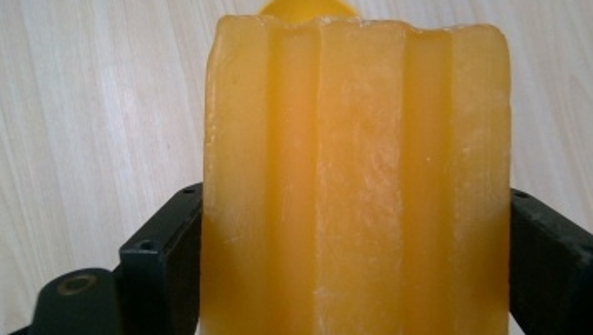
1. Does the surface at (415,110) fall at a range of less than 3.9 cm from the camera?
no
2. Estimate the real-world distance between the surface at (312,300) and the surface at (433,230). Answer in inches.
about 1 in
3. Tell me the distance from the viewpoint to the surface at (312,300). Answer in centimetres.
about 7 cm
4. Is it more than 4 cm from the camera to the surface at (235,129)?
yes
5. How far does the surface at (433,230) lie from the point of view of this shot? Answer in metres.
about 0.07 m
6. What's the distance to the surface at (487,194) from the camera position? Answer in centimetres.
about 7 cm
